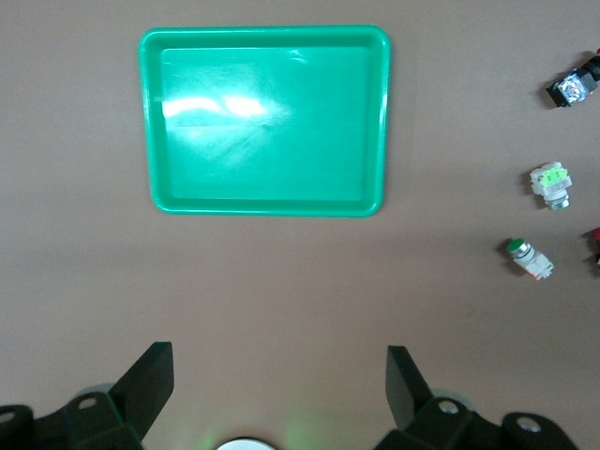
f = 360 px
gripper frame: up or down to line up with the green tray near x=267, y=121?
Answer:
Up
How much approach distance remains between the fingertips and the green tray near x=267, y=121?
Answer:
~376 mm
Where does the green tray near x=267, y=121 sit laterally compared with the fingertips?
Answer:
Left: 41 mm
